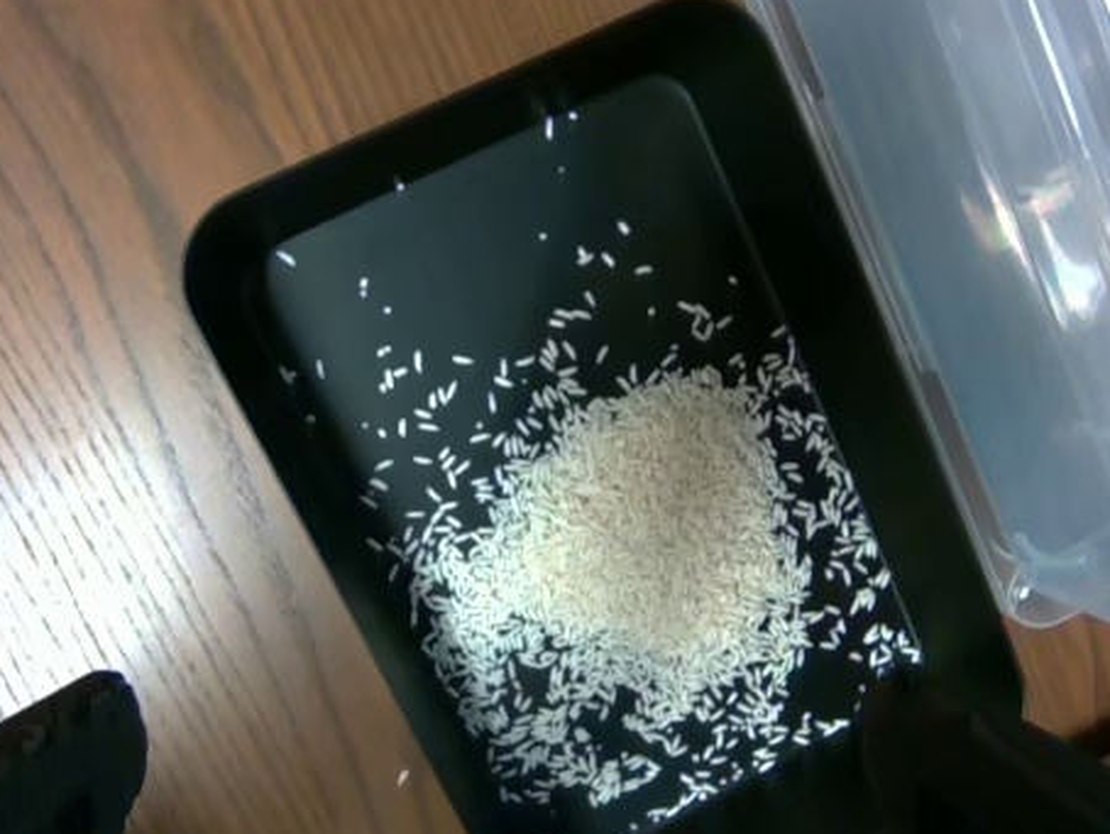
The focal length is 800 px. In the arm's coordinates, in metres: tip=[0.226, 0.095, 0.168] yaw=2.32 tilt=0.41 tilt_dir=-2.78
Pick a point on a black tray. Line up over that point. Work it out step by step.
Black tray: pixel (673, 81)
Spot straight below the gripper: (410, 491)
Error right in the image ≈ 0.087 m
Error up in the image ≈ 0.136 m
Image right, in the arm's axes = (cos(yaw), sin(yaw)) = (cos(2.32), sin(2.32)) = (-0.681, 0.732)
Image up, in the arm's axes = (-sin(yaw), cos(yaw)) = (-0.732, -0.681)
Move = error right * image right + error up * image up = 0.087 * (-0.681, 0.732) + 0.136 * (-0.732, -0.681) = (-0.159, -0.029) m
Goal = tip + move = (0.226, 0.095) + (-0.159, -0.029) = (0.067, 0.066) m
Distance to move = sqrt((-0.159)^2 + (-0.029)^2) = 0.162 m
Lined up before the move (within 0.02 m)? 0.162 >= 0.02, so no
